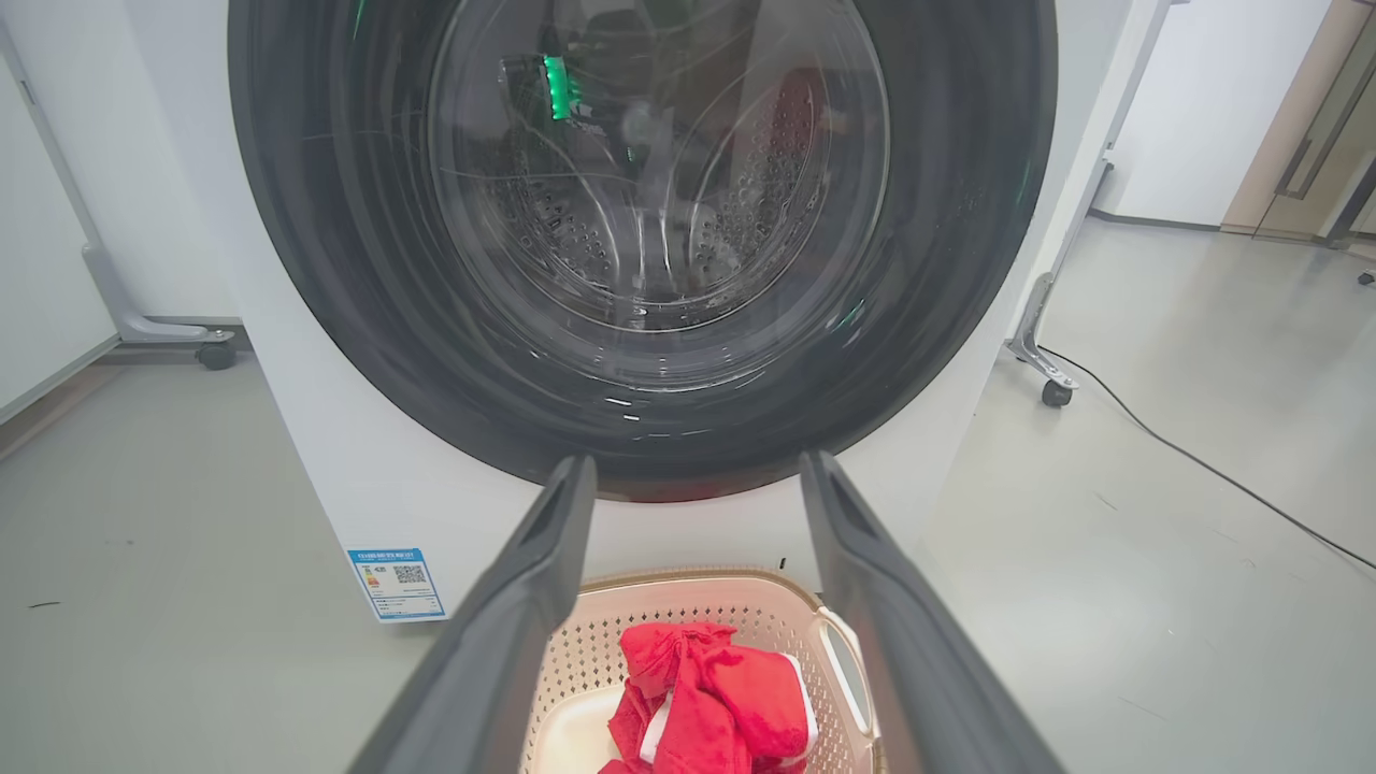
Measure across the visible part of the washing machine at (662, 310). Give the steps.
Physical span ≈ 55.4 cm
Edges: (241, 310), (1013, 310)
Span in the image = 1013 − 241 = 772 px
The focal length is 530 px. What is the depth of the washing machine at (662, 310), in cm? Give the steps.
Depth = focal length × physical span / span in the image = 530 × 55.4 / 772 = 38.0 cm
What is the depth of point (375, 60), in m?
0.27
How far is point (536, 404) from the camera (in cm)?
37.1
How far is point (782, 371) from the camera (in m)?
0.39
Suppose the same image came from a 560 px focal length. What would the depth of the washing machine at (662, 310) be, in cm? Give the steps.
Depth = focal length × physical span / span in the image = 560 × 55.4 / 772 = 40.2 cm
